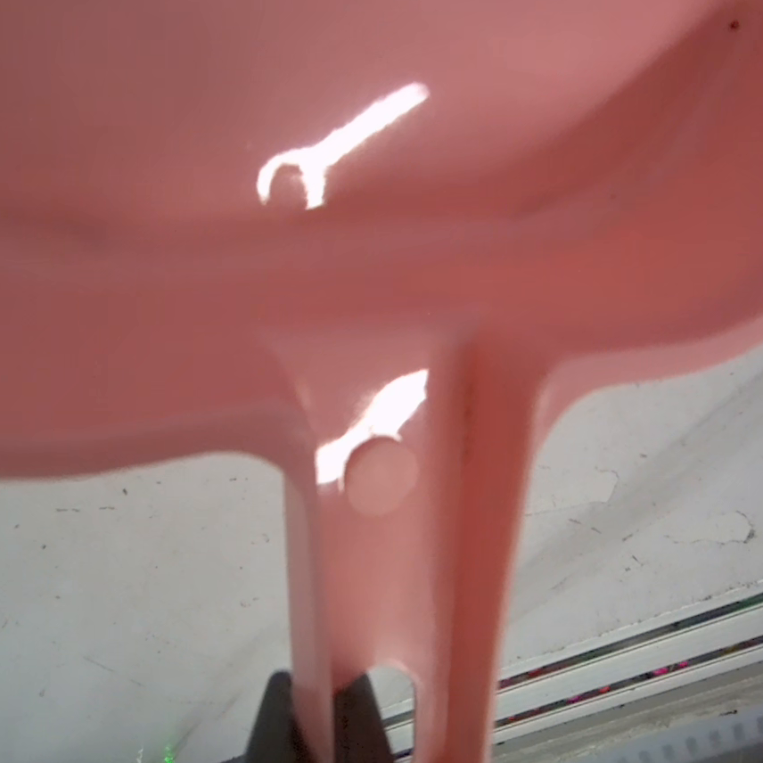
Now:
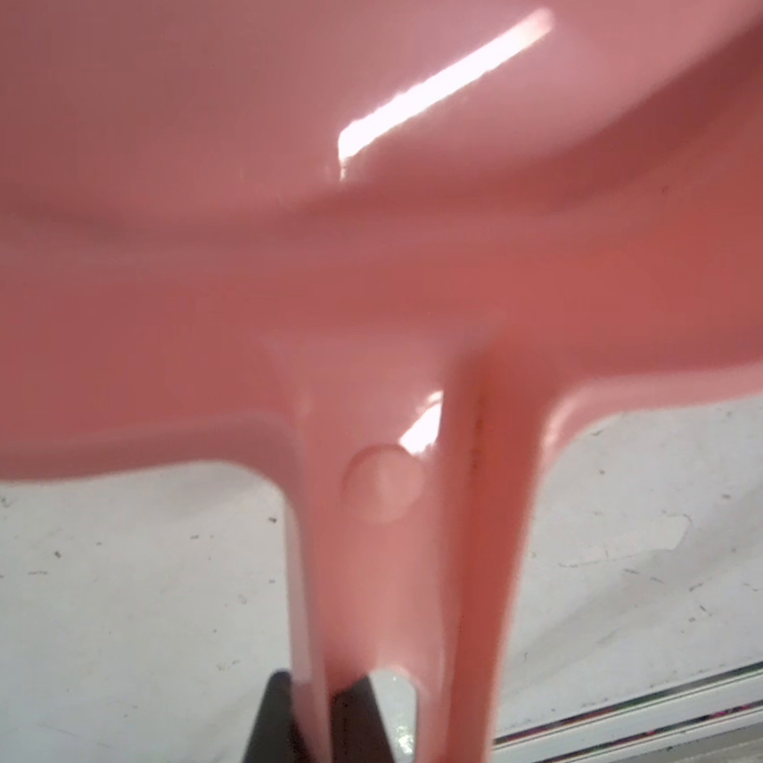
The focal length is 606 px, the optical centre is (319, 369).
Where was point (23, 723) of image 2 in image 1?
[71, 657]
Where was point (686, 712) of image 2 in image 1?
[634, 668]
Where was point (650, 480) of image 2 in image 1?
[583, 440]
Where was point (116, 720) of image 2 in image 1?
[149, 657]
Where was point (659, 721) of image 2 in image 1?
[611, 677]
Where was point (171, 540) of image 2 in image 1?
[214, 482]
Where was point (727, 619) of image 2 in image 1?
[657, 570]
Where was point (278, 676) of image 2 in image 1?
on the gripper
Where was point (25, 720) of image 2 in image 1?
[72, 655]
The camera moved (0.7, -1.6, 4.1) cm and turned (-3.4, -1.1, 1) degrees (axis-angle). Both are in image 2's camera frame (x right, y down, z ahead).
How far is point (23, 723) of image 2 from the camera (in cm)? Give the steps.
Match in image 1: (71, 657)
Lens distortion: small, but non-square pixels can throw off triangulation
Estimated depth: about 18.7 cm
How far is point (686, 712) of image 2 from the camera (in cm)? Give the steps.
Match in image 1: (634, 668)
Lens distortion: small, but non-square pixels can throw off triangulation
Estimated depth: about 21.9 cm
